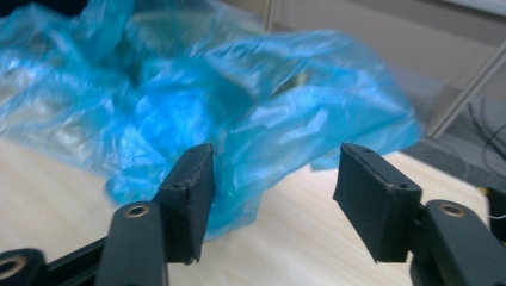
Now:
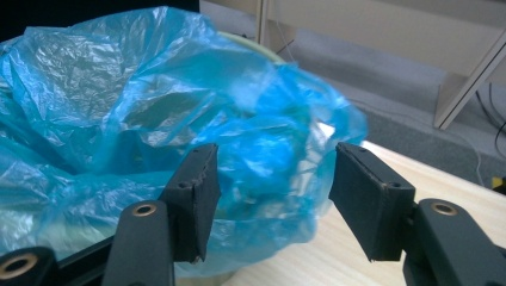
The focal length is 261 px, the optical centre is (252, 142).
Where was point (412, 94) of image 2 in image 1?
[408, 104]
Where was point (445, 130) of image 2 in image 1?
[437, 140]
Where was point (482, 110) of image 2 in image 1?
[473, 123]
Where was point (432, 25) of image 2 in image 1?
[430, 38]
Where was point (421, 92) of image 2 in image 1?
[417, 102]
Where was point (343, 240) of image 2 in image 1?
[328, 209]
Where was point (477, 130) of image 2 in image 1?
[468, 142]
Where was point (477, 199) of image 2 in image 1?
[449, 186]
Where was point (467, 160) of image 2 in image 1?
[455, 169]
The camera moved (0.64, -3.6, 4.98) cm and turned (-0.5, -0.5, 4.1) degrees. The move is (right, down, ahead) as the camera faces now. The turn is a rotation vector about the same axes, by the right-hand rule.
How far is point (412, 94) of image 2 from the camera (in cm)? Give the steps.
In image 1: (408, 104)
Lens distortion: small
With the camera's turn undone = (408, 104) rotated by (0.5, 0.5, -4.1) degrees = (408, 90)
Shift in x = 408 - 412 = -4 px, too small to triangulate
Depth ≈ 168.2 cm
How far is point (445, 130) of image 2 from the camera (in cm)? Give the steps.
In image 1: (437, 140)
Lens distortion: small
With the camera's turn undone = (437, 140) rotated by (0.5, 0.5, -4.1) degrees = (440, 124)
Shift in y = 124 - 130 = -6 px, too small to triangulate
Depth ≈ 144.5 cm
